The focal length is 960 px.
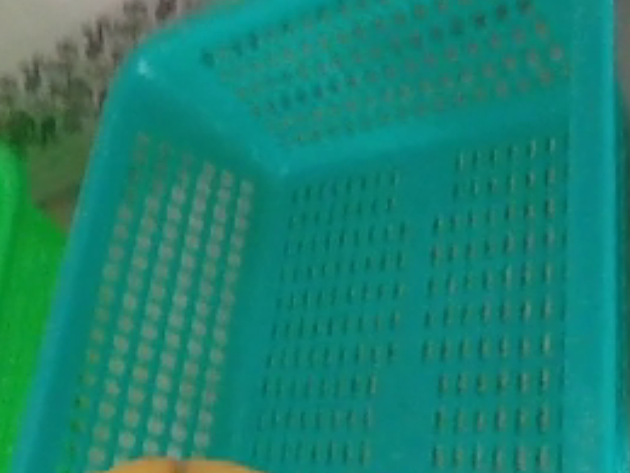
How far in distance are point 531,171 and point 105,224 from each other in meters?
0.199

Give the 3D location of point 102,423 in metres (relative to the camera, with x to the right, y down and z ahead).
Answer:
(-0.098, 0.086, 0.440)

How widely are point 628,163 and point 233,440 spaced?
0.224m

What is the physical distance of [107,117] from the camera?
1.570 ft

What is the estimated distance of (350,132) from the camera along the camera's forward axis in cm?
50.0

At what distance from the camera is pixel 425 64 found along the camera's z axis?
1.471ft

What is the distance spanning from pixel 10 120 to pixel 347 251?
0.273 meters

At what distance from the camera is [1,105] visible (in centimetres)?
60.9

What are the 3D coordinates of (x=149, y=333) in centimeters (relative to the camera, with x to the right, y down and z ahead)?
(-8.2, 4.7, 46.6)

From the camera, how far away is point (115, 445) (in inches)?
17.44

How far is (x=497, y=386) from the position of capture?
412mm

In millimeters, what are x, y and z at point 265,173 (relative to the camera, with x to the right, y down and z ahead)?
(-28, -35, 532)

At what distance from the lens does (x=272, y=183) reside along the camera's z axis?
0.533m

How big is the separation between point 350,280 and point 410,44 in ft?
0.386

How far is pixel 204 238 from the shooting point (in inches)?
19.70

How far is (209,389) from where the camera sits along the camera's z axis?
48.3cm

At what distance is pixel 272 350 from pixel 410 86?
0.486 ft

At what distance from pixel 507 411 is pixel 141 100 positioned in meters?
0.229
